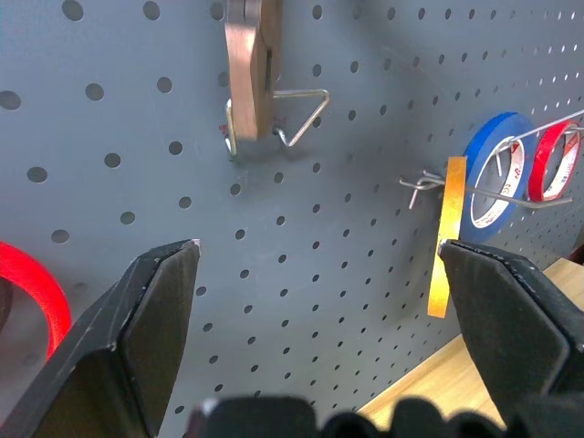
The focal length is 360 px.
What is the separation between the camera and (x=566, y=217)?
0.467 m

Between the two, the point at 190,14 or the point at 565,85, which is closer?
the point at 190,14

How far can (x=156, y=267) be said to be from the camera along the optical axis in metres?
0.079

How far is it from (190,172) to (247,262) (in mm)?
64

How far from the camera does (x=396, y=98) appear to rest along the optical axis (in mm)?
210

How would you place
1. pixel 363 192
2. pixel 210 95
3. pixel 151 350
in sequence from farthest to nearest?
1. pixel 363 192
2. pixel 210 95
3. pixel 151 350

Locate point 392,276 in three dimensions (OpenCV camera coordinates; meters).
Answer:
(0.081, 0.045, 0.291)

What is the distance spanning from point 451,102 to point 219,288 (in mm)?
196

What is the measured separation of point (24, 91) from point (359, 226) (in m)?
0.187

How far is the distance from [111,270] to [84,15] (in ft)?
0.312

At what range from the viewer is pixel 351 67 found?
7.06 inches

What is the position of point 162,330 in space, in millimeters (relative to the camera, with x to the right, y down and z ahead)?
(-28, 24, 77)

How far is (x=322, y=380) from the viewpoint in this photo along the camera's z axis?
0.964ft

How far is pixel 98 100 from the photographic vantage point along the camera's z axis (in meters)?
0.122

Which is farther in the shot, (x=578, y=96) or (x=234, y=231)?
(x=578, y=96)

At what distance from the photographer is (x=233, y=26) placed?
0.116 m

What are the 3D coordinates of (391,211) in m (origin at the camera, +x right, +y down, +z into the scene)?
(0.069, -0.007, 0.254)

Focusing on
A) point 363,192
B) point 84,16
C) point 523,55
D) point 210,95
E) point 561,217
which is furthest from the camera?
point 561,217

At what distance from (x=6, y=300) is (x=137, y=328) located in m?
0.098

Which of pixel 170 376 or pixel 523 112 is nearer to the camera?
pixel 170 376

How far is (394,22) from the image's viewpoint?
18.3 cm

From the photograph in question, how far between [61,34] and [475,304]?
0.143 meters

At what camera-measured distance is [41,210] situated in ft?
0.407
